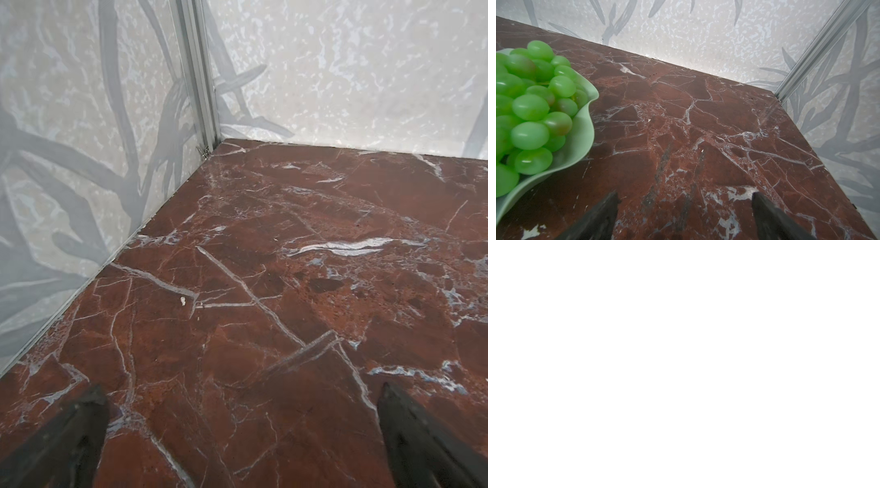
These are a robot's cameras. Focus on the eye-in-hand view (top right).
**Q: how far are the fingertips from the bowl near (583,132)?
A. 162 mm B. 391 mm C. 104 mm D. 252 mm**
C. 104 mm

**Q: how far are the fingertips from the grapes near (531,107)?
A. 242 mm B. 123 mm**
B. 123 mm

